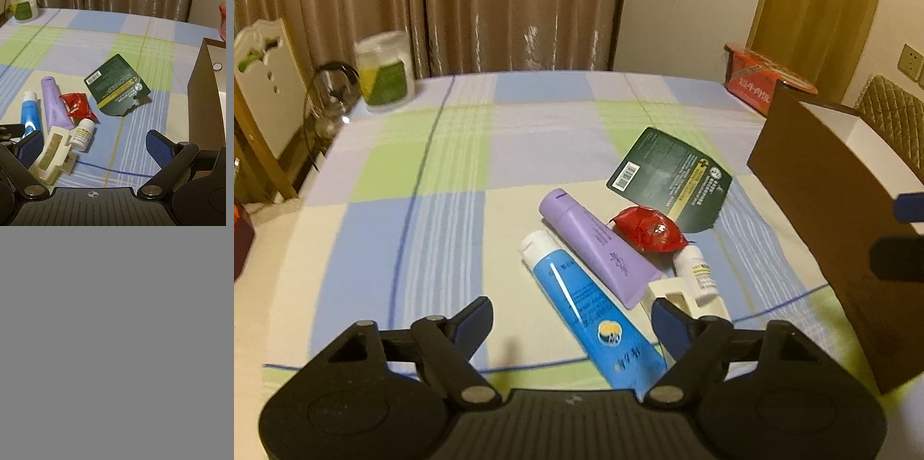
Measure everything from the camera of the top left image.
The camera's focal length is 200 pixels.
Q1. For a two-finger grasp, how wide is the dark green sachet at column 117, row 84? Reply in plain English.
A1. Probably around 9.4 centimetres.

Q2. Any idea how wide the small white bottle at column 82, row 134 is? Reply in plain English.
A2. 2.7 centimetres or so.

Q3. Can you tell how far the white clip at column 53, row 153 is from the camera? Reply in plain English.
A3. Somewhere near 27.8 centimetres.

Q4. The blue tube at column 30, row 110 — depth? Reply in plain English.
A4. Approximately 33.5 centimetres.

